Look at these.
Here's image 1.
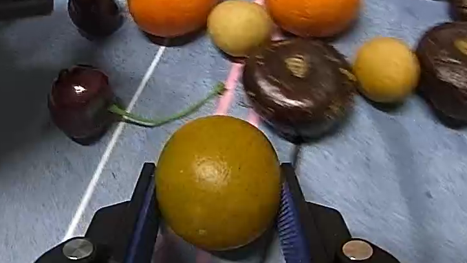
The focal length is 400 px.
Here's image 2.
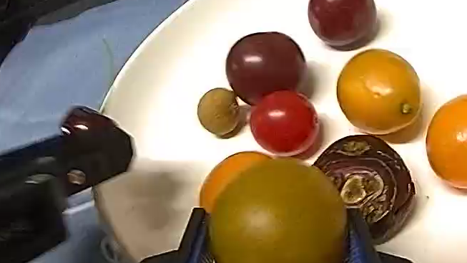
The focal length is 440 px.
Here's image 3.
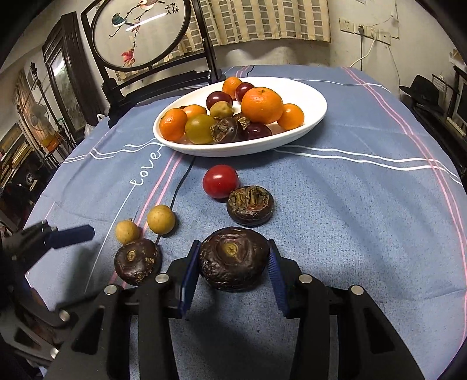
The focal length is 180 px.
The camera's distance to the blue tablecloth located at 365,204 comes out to 12.7 cm.
